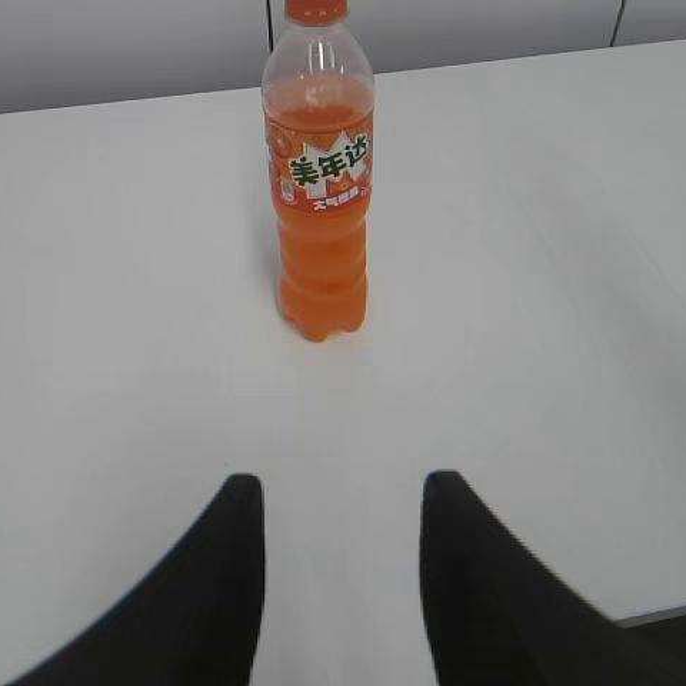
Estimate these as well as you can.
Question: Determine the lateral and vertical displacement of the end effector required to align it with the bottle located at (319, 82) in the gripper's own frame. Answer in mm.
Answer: The alignment correction needed for the bottle located at (319, 82) in the end effector's frame is 8 mm left and 60 mm up.

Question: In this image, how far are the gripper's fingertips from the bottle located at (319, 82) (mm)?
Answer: The distance separating the bottle located at (319, 82) from the fingertips is 276 mm.

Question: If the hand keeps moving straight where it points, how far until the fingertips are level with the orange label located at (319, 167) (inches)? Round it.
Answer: Moving straight along its axis, the tool tip reaches the level of the orange label located at (319, 167) after 11 in.

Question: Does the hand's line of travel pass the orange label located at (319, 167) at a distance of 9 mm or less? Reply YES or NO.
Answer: NO

